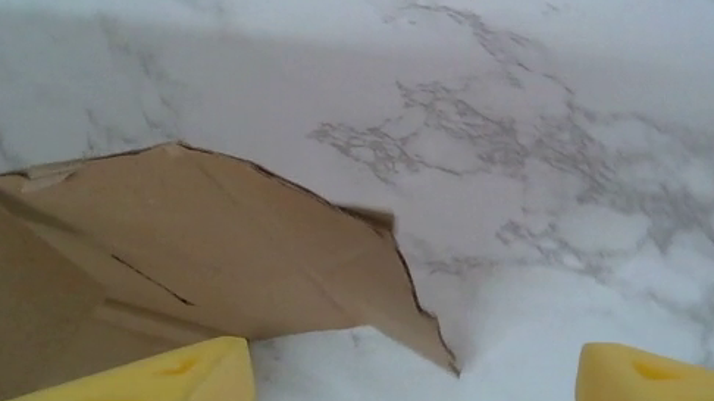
Q1. Tell me whether the cardboard near <96, 265> is left or right of the end effector.
A1. Left.

Q2. How far ahead of the fingertips, along the approach axis, is the cardboard near <96, 265>? Give it in cm.
A2. 7.0cm.

